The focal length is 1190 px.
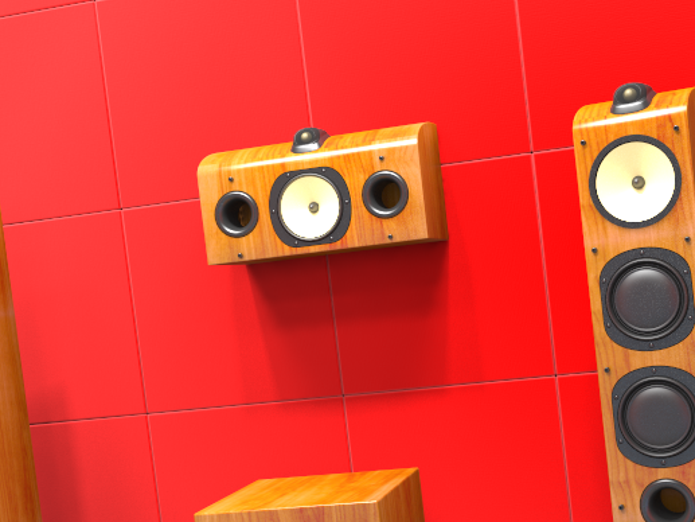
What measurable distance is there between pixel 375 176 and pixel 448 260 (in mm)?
313

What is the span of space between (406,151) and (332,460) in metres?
0.77

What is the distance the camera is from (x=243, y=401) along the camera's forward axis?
284 centimetres

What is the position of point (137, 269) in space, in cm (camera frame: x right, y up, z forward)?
(-51, -2, 292)

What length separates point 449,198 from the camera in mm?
2707

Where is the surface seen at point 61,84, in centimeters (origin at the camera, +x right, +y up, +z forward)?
(-69, 42, 297)

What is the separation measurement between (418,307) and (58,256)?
0.91 meters

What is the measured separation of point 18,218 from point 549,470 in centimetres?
143

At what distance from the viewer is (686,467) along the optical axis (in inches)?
80.8

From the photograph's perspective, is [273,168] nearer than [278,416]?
Yes

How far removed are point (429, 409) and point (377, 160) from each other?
23.7 inches

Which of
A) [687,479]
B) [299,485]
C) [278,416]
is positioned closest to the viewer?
[687,479]

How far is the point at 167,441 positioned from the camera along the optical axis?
290cm

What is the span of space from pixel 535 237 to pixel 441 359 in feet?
1.15

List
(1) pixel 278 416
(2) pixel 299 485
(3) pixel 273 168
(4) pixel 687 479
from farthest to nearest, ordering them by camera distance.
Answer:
(1) pixel 278 416 → (3) pixel 273 168 → (2) pixel 299 485 → (4) pixel 687 479

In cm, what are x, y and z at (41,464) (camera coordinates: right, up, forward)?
(-77, -51, 299)

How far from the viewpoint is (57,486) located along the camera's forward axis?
298 cm

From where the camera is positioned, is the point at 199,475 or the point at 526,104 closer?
the point at 526,104

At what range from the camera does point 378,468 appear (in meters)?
2.76

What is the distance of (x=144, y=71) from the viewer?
9.54 feet

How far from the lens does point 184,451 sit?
2.89 meters

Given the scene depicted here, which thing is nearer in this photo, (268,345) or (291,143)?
(291,143)

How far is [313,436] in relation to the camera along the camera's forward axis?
9.18ft
